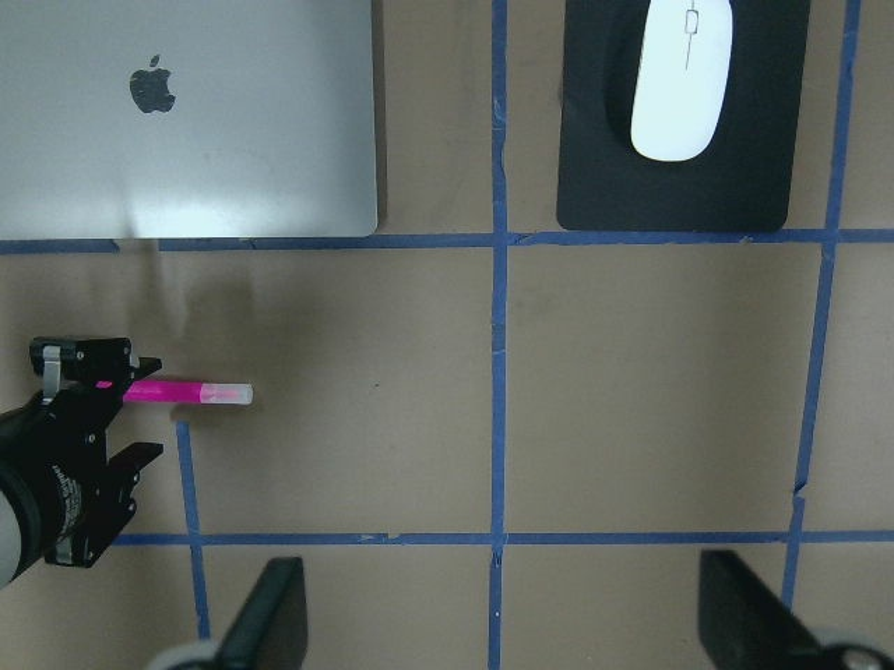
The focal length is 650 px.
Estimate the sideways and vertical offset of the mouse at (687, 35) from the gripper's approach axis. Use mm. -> 142 mm right / 222 mm up
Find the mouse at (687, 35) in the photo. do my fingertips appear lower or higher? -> lower
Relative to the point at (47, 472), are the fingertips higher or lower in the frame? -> lower
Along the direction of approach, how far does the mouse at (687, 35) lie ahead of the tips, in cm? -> 28.9 cm
